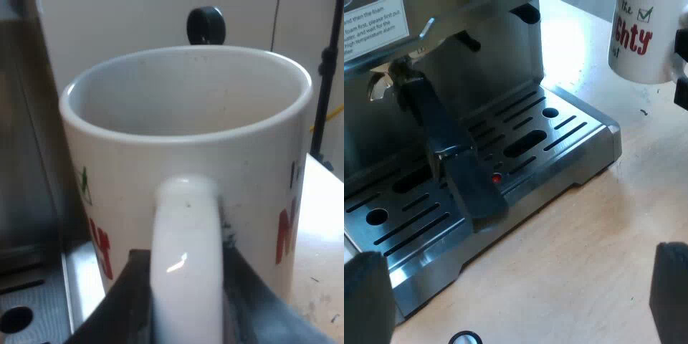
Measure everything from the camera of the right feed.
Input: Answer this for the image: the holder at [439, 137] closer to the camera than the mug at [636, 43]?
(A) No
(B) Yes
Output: B
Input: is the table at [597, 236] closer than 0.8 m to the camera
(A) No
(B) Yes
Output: B
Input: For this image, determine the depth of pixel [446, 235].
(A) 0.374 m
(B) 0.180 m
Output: A
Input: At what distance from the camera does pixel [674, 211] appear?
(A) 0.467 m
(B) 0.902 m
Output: A
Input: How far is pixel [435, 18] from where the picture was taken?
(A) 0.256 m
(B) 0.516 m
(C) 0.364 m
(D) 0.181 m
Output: A
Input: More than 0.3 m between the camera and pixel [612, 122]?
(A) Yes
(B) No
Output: A
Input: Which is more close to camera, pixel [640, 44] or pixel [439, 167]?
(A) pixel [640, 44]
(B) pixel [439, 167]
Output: B
